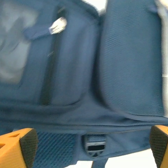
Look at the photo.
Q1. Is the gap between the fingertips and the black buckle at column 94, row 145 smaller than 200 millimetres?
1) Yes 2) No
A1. 1

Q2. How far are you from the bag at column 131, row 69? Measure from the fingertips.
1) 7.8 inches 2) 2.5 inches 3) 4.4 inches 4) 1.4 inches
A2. 3

